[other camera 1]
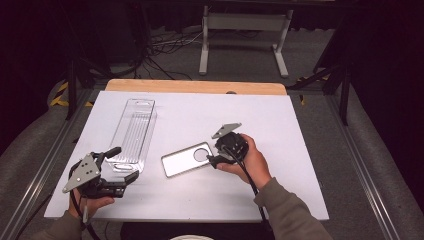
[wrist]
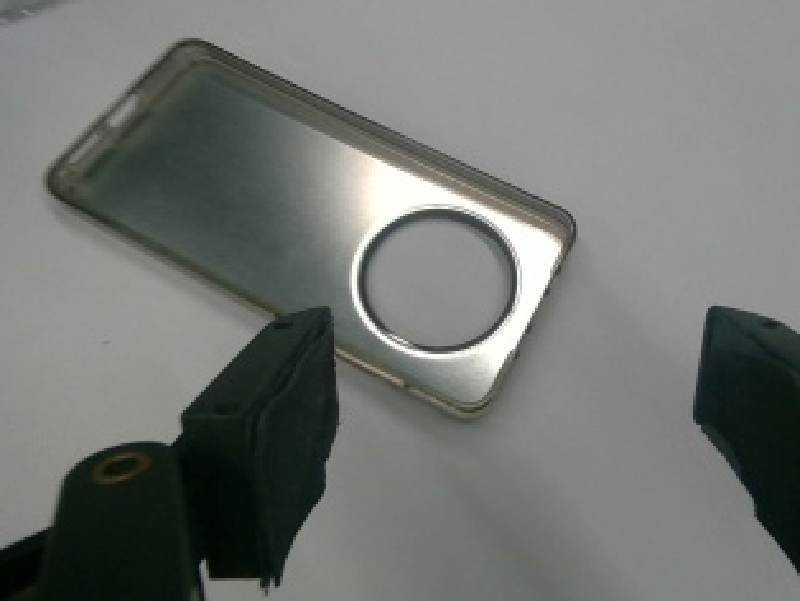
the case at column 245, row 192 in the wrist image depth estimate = 20 cm
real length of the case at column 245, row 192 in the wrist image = 17 cm
